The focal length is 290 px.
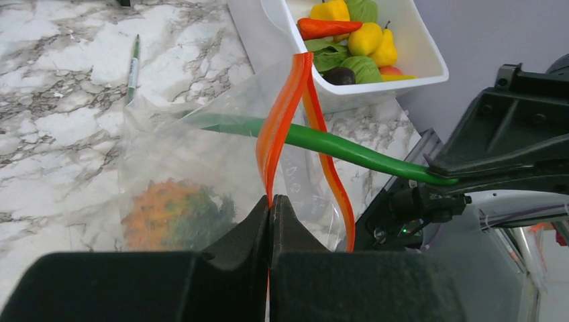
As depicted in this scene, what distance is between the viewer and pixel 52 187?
1.018 feet

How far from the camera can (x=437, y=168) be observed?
178mm

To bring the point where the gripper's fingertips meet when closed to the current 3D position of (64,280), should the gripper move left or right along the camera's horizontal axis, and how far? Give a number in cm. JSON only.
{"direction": "left", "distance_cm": 1.8}

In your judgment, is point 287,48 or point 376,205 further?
point 376,205

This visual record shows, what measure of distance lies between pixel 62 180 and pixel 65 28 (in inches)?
7.93

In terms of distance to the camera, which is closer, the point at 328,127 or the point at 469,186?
the point at 469,186

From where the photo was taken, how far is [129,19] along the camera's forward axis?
1.376ft

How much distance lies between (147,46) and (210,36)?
0.364ft

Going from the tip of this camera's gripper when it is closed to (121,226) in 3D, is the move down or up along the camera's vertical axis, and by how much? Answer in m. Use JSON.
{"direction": "down", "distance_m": 0.053}

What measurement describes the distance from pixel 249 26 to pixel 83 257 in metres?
0.50

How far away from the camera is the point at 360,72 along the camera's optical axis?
551mm

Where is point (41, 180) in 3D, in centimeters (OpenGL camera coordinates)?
(-26.2, -1.6, -30.7)

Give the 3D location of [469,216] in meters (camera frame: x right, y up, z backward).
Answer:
(0.482, -0.137, -0.763)

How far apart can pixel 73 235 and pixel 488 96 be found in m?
0.40

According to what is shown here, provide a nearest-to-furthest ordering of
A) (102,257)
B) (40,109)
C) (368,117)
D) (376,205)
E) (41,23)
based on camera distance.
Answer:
(102,257) → (40,109) → (41,23) → (376,205) → (368,117)

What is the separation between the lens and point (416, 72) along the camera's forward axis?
26.08 inches

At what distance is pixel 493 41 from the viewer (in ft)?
2.02

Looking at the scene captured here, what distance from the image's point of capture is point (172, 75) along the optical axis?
430 mm

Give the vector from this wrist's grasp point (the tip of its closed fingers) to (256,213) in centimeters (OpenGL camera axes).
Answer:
(-0.5, -0.1, 3.5)

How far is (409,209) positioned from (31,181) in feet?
1.85

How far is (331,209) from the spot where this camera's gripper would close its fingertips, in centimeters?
37.8

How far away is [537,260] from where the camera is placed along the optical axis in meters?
0.86

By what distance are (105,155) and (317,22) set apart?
0.44 meters

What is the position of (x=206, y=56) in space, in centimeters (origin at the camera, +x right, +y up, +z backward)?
(-13.2, 17.6, -47.2)

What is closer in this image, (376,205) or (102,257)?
(102,257)

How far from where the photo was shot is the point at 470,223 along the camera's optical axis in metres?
0.76

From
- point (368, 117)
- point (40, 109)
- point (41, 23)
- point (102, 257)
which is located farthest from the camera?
point (368, 117)
